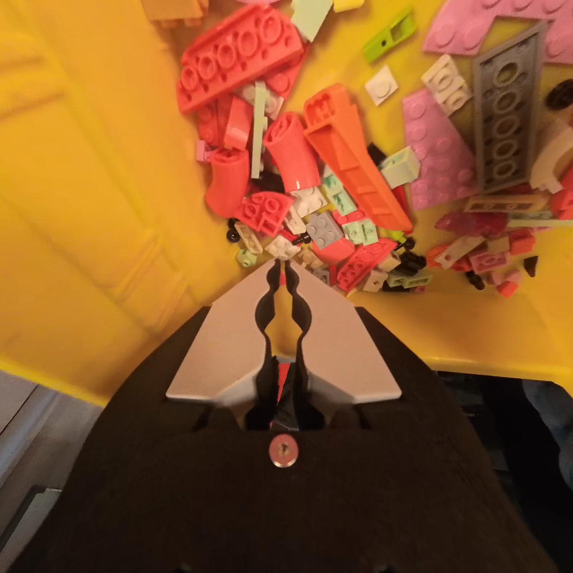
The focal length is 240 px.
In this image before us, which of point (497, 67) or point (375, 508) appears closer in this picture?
point (375, 508)

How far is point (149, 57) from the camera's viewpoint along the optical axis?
7.4 centimetres

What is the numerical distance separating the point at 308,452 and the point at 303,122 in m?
0.108

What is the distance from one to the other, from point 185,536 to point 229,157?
0.110m

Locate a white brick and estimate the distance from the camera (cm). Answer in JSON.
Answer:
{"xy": [280, 248], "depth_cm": 14.4}

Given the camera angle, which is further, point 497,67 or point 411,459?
point 497,67

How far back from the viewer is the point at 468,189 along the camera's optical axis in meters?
0.103

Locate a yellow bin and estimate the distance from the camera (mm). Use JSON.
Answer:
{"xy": [93, 186], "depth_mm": 62}

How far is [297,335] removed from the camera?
0.154m

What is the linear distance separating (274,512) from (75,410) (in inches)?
100.27

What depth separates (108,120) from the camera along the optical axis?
6.4 centimetres

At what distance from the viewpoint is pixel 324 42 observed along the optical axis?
7.6 cm

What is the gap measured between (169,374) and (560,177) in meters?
0.161

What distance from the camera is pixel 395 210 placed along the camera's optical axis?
10.7 cm

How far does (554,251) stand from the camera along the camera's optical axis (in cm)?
12.4

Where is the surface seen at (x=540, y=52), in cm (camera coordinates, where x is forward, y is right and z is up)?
(6.8, 7.2, 6.7)

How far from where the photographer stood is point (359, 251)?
142 mm

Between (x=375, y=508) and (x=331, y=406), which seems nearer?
(x=375, y=508)

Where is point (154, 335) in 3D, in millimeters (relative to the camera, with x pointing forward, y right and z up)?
(89, -49, -18)
